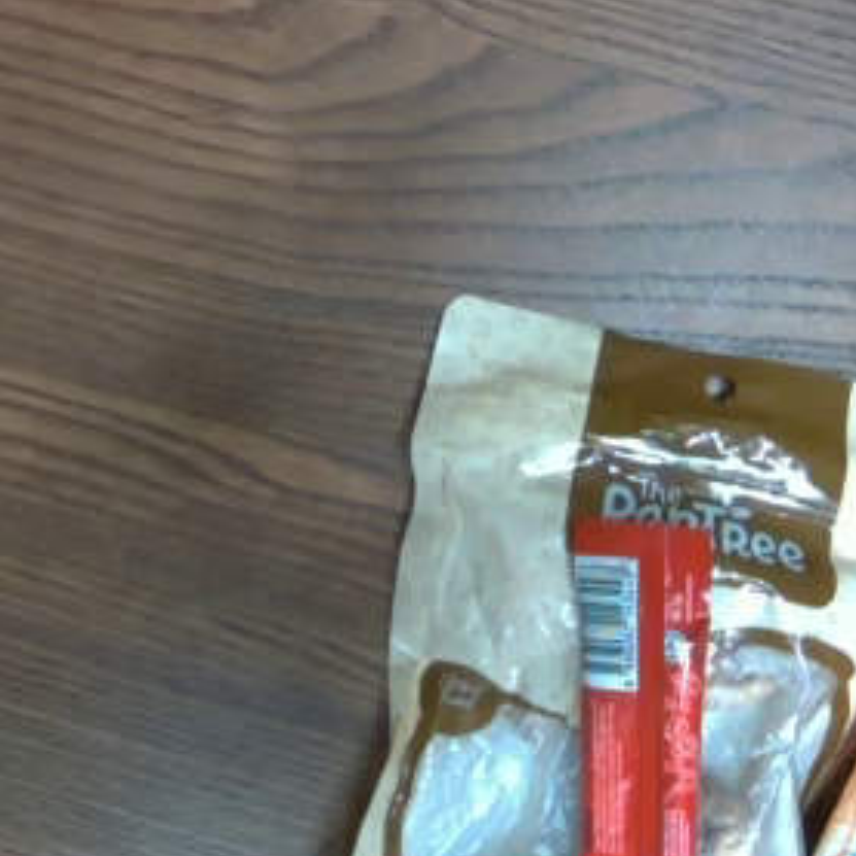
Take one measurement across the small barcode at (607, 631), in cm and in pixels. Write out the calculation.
Physical span ≈ 3.2 cm
Endpoints: (607, 557), (607, 687)
Apparent span = 687 − 557 = 130 px
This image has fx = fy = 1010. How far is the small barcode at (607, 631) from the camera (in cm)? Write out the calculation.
Distance = focal length × physical span / apparent span = 1010 × 3.2 / 130 = 24.9 cm
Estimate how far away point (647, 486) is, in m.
0.259
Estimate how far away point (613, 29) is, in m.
0.273
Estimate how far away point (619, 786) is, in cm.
24.9
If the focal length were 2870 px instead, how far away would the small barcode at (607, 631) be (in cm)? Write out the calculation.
Distance = focal length × physical span / apparent span = 2870 × 3.2 / 130 = 70.6 cm
